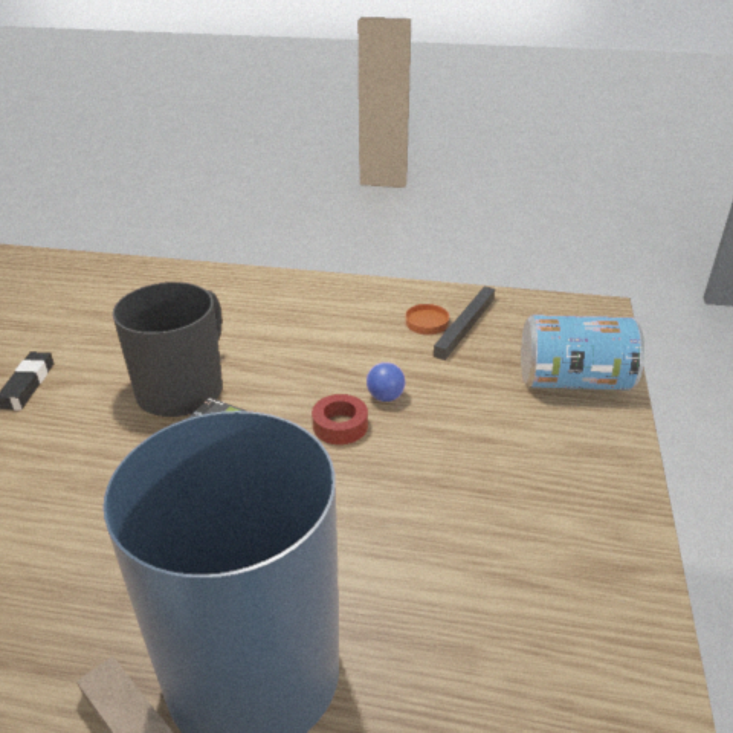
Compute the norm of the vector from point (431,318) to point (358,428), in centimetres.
approximately 23 centimeters
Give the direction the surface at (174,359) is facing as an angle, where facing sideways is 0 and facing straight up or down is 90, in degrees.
approximately 1°
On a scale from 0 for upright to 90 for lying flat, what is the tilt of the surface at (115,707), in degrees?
approximately 90°
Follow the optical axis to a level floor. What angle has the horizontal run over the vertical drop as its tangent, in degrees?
approximately 54°
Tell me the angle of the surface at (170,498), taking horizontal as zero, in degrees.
approximately 89°
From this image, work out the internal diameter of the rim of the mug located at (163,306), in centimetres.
approximately 9 centimeters
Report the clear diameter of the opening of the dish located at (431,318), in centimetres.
approximately 5 centimeters
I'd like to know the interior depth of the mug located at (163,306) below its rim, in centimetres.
approximately 10 centimeters
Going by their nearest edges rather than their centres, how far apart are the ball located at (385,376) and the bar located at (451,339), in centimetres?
approximately 7 centimeters
